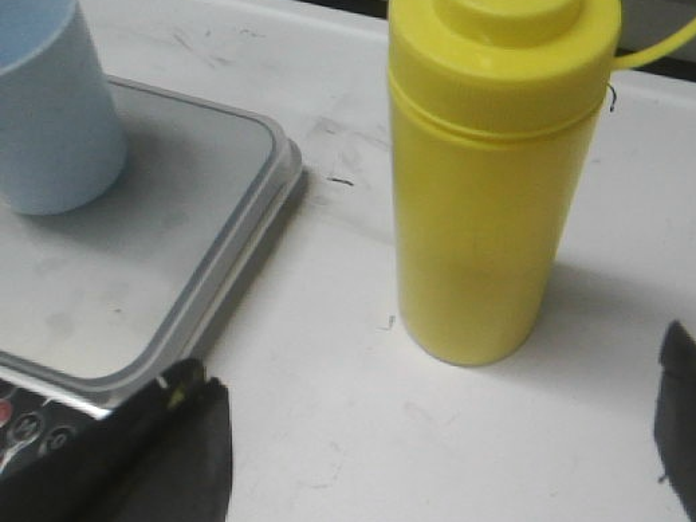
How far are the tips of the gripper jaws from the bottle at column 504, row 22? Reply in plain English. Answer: I'd put it at 8.9 centimeters.
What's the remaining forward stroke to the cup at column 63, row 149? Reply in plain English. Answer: Something like 15.1 centimeters.
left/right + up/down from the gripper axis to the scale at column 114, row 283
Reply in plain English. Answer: Go 12.8 centimeters left and 4.6 centimeters down.
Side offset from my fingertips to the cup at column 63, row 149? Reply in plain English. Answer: Probably 14.3 centimeters left.
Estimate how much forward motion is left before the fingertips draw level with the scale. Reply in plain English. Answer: Still 14.1 centimeters.
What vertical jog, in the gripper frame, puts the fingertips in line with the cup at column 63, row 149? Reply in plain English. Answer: Should be 0.7 centimeters up.
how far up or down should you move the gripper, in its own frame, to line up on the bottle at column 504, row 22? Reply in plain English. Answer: Move 6.0 centimeters up.
